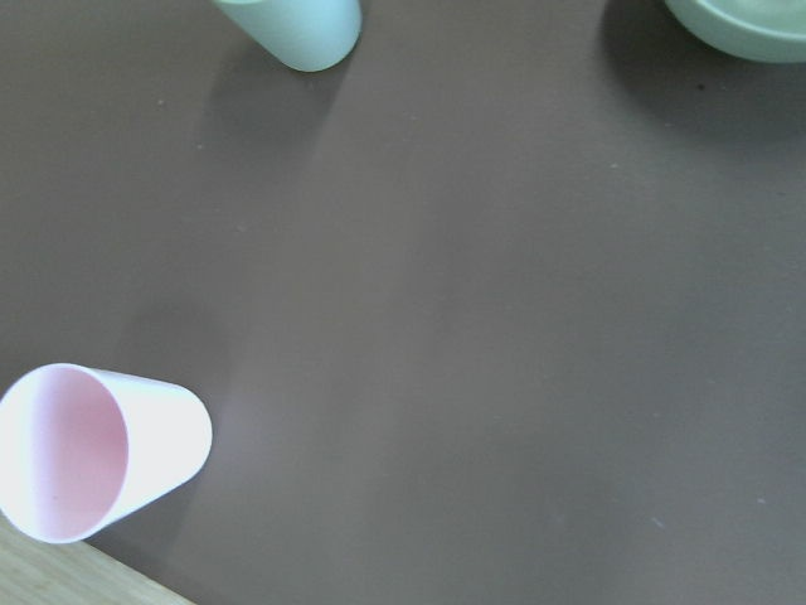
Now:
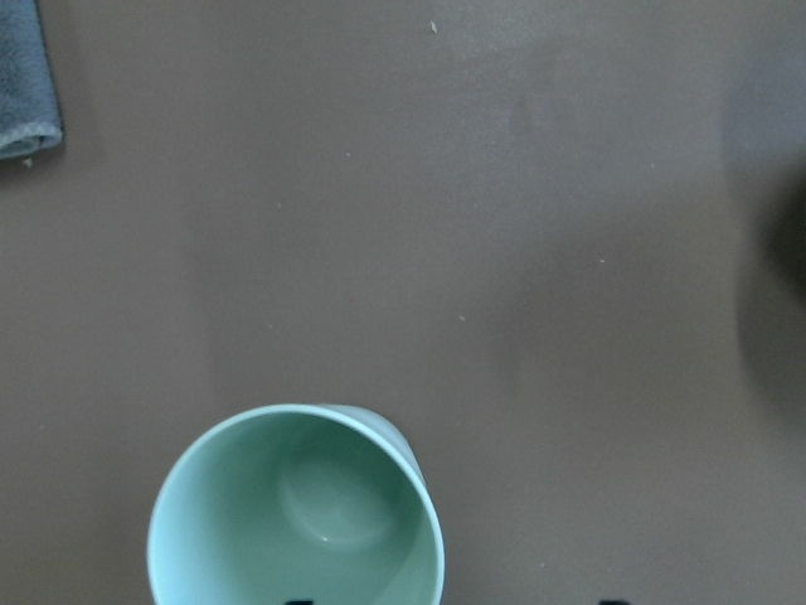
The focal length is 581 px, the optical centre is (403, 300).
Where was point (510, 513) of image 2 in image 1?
[395, 100]
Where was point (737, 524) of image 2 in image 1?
[542, 150]
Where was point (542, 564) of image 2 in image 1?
[402, 137]
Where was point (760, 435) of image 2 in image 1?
[584, 95]
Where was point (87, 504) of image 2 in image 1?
[147, 25]
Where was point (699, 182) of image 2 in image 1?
out of view
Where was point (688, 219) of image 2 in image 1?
out of view
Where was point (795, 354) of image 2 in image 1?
[633, 48]
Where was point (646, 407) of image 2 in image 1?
[513, 56]
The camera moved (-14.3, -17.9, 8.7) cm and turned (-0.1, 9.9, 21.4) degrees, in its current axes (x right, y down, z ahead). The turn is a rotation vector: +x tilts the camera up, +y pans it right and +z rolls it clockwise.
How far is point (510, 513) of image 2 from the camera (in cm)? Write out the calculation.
In image 1: (395, 100)
Lens distortion: small
Without the rotation = (395, 100) rotated by (0.1, -9.9, -21.4) degrees = (220, 129)
Disparity in y = 129 - 513 = -384 px
Pixels from centre = 129 - 300 = -171 px
Depth = (focal length * move down - pixels from centre * move ahead) / disparity = (581 * (-17.9) - (-171) * 8.7) / (-384) = (-10399.9 - (-1487.7)) / (-384) = -8912.2 / (-384) = 23.2 cm
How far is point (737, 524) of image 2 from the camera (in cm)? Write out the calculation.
In image 1: (542, 150)
Lens distortion: small
Without the rotation = (542, 150) rotated by (0.1, -9.9, -21.4) degrees = (379, 130)
Disparity in y = 130 - 524 = -394 px
Pixels from centre = 130 - 300 = -170 px
Depth = (focal length * move down - pixels from centre * move ahead) / disparity = (581 * (-17.9) - (-170) * 8.7) / (-394) = (-10399.9 - (-1479)) / (-394) = -8920.9 / (-394) = 22.6 cm
